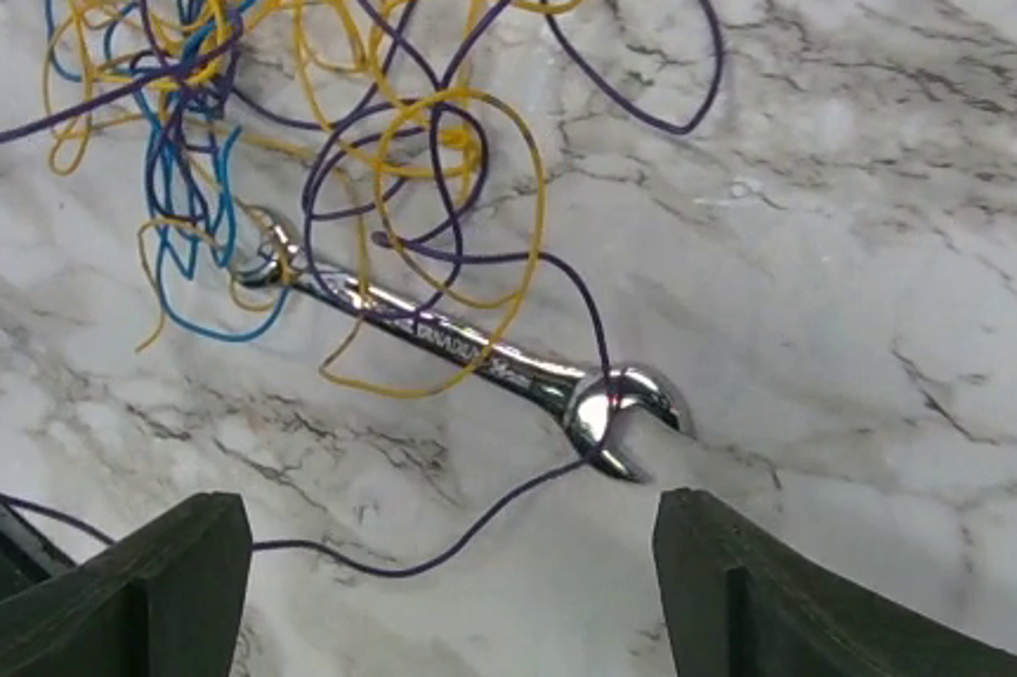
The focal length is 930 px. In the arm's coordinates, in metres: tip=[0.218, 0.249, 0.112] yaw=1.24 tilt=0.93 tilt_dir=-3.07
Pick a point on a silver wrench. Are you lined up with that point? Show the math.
Silver wrench: at (572, 395)
Spot straight below the gripper: (637, 452)
Error right in the picture ≈ -0.016 m
Error up in the picture ≈ 0.013 m
Picture right, in the arm's axes = (cos(yaw), sin(yaw)) = (cos(1.24), sin(1.24)) = (0.325, 0.946)
Picture up, in the arm's axes = (-sin(yaw), cos(yaw)) = (-0.946, 0.325)
Move = error right × picture right + error up × picture up = -0.016 × (0.325, 0.946) + 0.013 × (-0.946, 0.325) = (-0.017, -0.011) m
Goal = tip + move = (0.218, 0.249) + (-0.017, -0.011) = (0.201, 0.238) m
Distance to move = √((-0.017)² + (-0.011)²) = 0.02025 m
Lined up (within 0.02 m)? 0.02025 ≥ 0.02, so no
